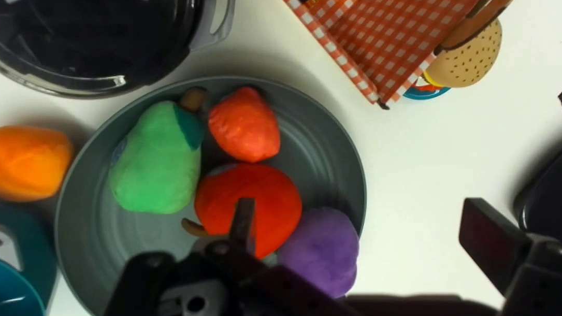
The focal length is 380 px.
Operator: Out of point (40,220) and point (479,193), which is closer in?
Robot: point (40,220)
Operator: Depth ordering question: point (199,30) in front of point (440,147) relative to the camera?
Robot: Yes
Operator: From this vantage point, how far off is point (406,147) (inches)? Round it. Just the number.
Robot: 15
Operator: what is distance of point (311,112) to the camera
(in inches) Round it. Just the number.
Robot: 12
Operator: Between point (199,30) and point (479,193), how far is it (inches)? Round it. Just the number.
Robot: 15
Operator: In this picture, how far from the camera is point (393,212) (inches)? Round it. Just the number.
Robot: 16
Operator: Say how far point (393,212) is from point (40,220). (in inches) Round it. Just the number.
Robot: 13
